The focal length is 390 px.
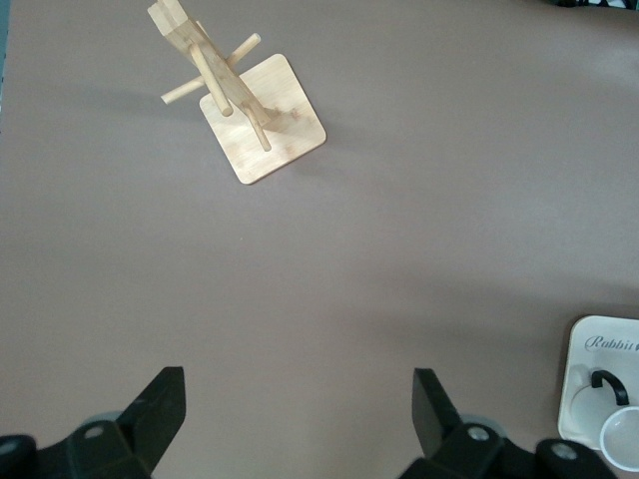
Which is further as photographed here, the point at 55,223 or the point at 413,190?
the point at 55,223

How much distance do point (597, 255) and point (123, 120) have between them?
2.682ft

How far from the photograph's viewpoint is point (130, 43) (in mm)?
647

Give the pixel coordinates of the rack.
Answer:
(261,120)

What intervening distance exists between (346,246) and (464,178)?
22.1 centimetres

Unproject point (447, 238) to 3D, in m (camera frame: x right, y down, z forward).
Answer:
(0.204, -0.009, 0.632)

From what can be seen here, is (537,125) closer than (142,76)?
Yes

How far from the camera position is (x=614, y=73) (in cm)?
59.6

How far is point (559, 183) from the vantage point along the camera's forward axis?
0.61m

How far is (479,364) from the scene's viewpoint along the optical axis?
0.64 metres

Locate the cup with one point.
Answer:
(624,434)

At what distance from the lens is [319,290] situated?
65.2 centimetres

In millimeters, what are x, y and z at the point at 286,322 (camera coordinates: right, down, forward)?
(-62, 135, 660)

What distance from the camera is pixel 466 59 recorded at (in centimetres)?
61.1

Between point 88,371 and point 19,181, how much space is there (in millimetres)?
359

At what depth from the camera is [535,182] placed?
0.62 meters

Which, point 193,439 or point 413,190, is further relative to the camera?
point 193,439

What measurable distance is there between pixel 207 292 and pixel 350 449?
368 millimetres

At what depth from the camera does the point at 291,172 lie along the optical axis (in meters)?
0.64
